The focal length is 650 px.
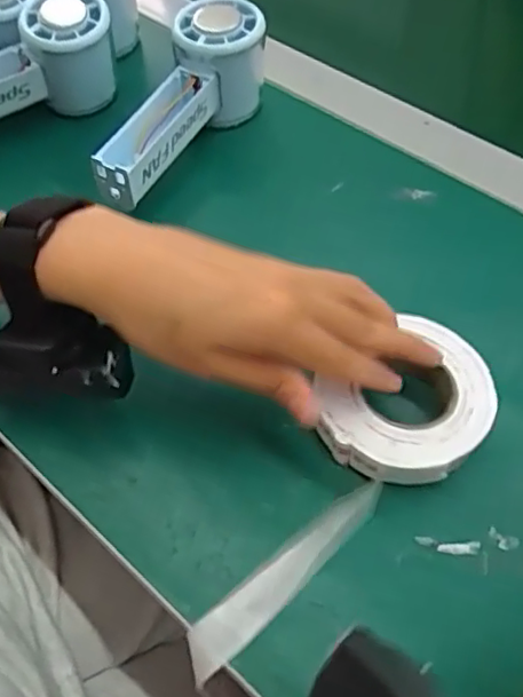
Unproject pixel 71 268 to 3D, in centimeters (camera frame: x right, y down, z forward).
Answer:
(-8.0, -3.3, 27.1)

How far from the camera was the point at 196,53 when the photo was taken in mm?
402

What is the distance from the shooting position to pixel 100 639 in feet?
1.425

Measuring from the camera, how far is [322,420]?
0.305 metres

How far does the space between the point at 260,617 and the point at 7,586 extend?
0.700 ft

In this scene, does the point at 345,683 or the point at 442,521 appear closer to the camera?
the point at 345,683

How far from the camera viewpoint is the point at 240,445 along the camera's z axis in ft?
1.052

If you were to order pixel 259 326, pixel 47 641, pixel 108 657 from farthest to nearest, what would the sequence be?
pixel 108 657
pixel 47 641
pixel 259 326

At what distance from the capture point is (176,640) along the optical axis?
463 mm

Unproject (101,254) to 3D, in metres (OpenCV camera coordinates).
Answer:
(-0.068, -0.039, 0.272)

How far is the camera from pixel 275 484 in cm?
31.1

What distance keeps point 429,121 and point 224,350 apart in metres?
0.270

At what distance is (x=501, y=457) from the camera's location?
32.4 cm

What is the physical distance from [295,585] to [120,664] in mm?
241

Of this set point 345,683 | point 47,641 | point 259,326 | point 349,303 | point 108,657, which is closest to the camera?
point 345,683

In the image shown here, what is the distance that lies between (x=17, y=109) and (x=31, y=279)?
0.709ft

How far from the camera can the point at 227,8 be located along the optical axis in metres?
0.419

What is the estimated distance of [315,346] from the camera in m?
0.279

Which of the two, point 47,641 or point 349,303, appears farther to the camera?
point 47,641

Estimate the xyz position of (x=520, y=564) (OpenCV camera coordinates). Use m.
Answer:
(0.110, 0.093, 0.289)

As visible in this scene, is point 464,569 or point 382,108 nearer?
point 464,569

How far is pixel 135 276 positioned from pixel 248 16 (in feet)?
0.768

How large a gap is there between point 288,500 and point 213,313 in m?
0.103
